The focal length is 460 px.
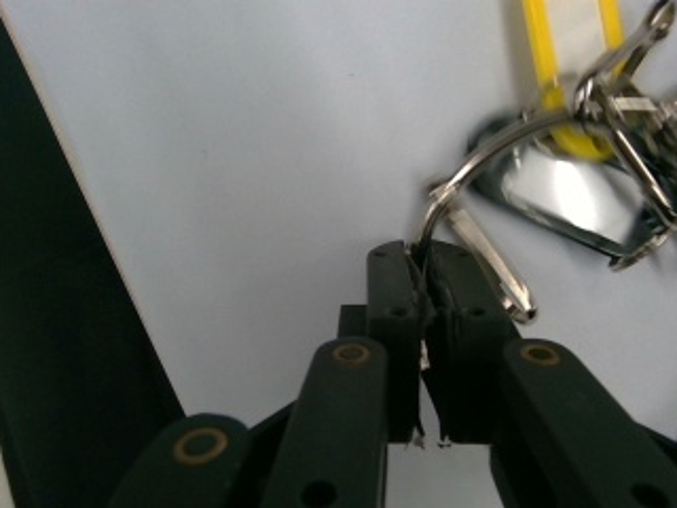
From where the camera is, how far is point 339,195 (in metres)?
0.110

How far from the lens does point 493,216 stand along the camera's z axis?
0.347 feet

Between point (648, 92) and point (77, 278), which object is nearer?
point (648, 92)

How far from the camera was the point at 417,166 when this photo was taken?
0.350 feet

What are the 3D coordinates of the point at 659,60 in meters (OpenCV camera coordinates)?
(0.072, -0.044, 0.097)

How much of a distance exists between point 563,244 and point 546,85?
36 mm

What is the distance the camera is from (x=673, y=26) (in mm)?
96

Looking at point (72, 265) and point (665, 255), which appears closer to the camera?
point (665, 255)

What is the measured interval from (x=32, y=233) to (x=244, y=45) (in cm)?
7.3

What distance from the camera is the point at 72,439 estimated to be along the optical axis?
130mm

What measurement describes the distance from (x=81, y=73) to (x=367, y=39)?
6.9cm

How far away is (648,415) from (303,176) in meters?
0.103

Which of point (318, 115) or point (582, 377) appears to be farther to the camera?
point (318, 115)

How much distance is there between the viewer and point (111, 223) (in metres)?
0.118

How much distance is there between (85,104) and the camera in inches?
4.55

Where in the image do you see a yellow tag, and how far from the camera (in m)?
(565,66), 0.096 m

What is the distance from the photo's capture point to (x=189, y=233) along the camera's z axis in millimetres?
116

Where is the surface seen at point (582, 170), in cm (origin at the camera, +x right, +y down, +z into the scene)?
(5.3, -1.8, 9.6)
